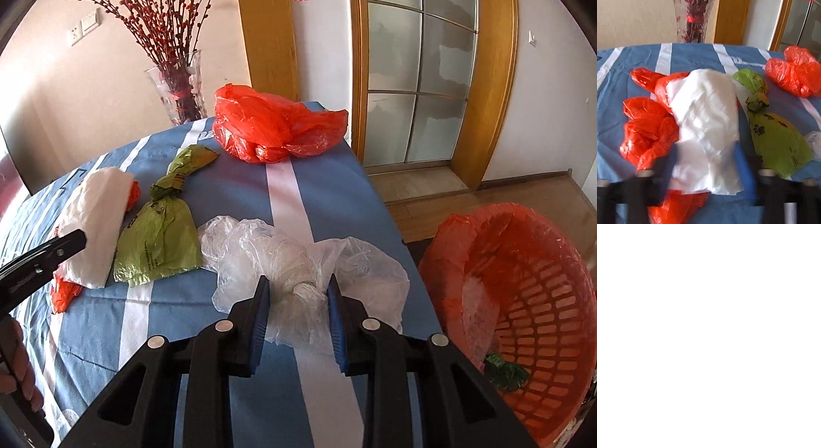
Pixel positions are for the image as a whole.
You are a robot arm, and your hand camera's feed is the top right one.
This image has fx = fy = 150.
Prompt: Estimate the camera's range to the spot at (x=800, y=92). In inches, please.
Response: It's about 9.3 inches away.

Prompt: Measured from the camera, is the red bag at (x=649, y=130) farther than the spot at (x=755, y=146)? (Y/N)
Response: N

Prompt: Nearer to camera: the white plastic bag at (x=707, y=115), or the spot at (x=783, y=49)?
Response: The white plastic bag at (x=707, y=115) is closer to the camera.

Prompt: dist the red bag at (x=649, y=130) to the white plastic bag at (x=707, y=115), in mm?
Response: Around 59 millimetres.

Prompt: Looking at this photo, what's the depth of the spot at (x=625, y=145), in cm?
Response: Around 12.1 centimetres.

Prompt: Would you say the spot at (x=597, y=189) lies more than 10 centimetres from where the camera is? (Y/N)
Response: N

